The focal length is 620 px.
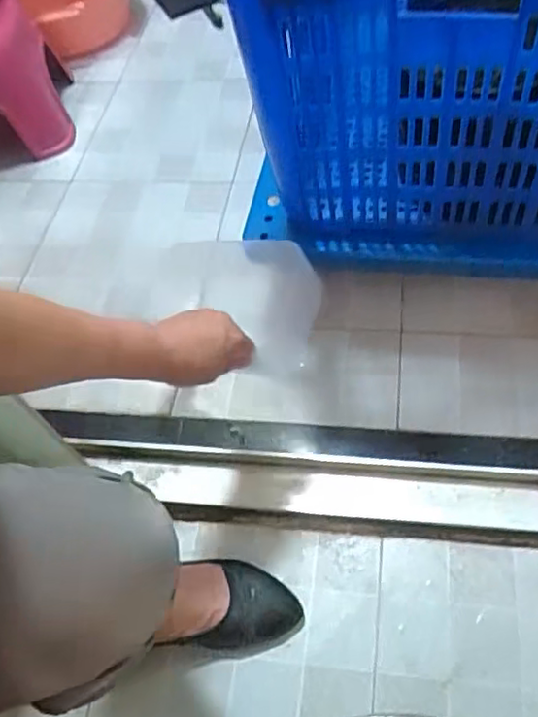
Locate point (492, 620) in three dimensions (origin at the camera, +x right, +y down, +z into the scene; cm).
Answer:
(24.5, 28.5, 67.4)

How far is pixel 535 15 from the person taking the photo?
482 millimetres

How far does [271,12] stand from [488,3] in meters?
0.18

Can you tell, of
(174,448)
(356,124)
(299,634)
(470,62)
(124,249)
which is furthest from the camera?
(124,249)

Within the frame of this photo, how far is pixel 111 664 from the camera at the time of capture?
35.3 cm

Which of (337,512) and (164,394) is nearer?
(337,512)

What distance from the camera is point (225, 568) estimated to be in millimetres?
722

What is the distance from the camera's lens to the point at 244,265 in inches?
32.63

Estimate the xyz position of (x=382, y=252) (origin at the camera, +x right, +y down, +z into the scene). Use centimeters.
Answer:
(14.2, -13.2, 75.9)

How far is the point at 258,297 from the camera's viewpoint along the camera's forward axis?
0.86m

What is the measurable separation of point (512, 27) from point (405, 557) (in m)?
0.56

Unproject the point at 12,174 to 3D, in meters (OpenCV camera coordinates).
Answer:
(-0.459, -0.334, 1.140)

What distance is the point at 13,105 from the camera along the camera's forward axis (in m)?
1.11

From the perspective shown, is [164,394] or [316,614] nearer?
[316,614]

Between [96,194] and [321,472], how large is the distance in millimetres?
673

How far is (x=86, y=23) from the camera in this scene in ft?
4.51

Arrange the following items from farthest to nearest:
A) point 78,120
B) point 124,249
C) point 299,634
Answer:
1. point 78,120
2. point 124,249
3. point 299,634

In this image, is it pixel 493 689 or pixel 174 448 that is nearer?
pixel 493 689

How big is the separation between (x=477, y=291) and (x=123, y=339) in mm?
560

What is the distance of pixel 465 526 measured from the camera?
702 millimetres

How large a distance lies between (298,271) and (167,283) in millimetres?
218

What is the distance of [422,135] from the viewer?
62.4cm

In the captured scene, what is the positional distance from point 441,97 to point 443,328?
35.3 cm
